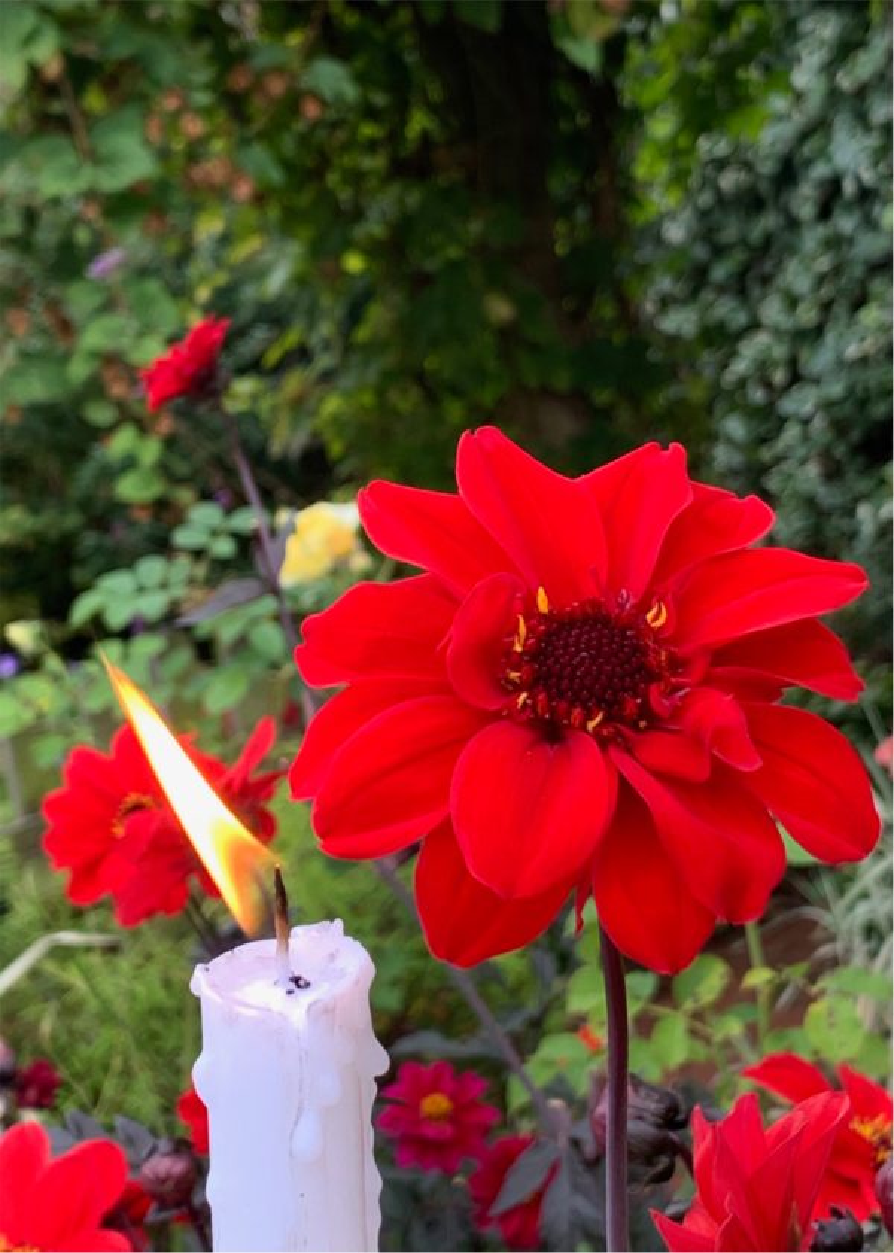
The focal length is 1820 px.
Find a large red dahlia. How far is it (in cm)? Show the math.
Location: (581, 705)
Opposite edges: (300, 665), (850, 745)
Apparent span = sqrt((850 - 300)**2 + (745 - 665)**2) = 556 px
Real span ~ 8.5 cm
Depth = focal length * real span / apparent span = 1820 * 8.5 / 556 = 27.8 cm
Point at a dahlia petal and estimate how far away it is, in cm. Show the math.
Location: (645, 893)
Opposite edges: (619, 790), (675, 972)
Apparent span = sqrt((675 - 619)**2 + (972 - 790)**2) = 190 px
Real span ~ 2.7 cm
Depth = focal length * real span / apparent span = 1820 * 2.7 / 190 = 25.9 cm
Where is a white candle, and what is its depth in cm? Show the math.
Location: (289, 1094)
Opposite edges: (292, 930), (292, 1249)
Apparent span = 1249 - 930 = 319 px
Real span ~ 4.0 cm
Depth = focal length * real span / apparent span = 1820 * 4.0 / 319 = 22.8 cm
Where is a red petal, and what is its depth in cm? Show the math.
Location: (760, 593)
Opposite edges: (677, 611), (863, 572)
Apparent span = sqrt((863 - 677)**2 + (611 - 572)**2) = 190 px
Real span ~ 3.0 cm
Depth = focal length * real span / apparent span = 1820 * 3.0 / 190 = 28.7 cm
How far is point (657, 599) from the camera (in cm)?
29.1
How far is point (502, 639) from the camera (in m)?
0.280
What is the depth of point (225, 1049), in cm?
22.9
